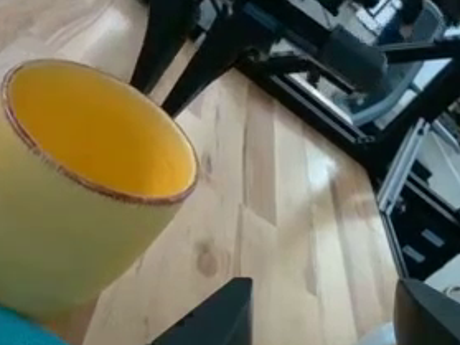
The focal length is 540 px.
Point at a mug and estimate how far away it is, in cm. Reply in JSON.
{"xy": [73, 213], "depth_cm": 22.3}
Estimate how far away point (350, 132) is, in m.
0.85
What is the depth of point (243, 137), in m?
0.60
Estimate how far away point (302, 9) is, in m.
0.29
